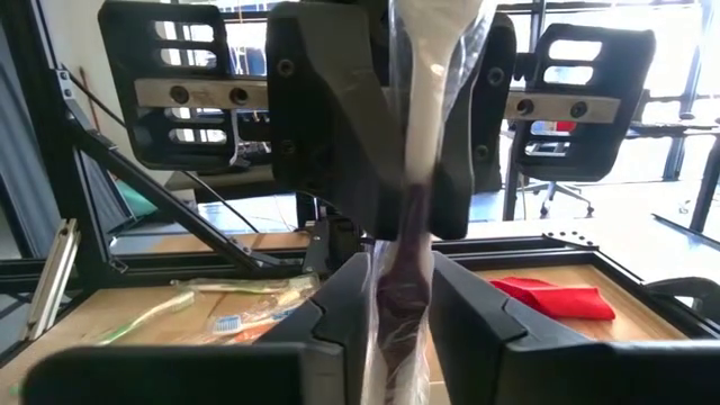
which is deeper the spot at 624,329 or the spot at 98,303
spot at 98,303
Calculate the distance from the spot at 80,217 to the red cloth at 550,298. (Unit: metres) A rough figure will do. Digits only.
0.60
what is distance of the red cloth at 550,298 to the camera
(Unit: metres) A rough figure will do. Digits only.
0.40
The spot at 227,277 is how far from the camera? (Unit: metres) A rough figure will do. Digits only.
0.52
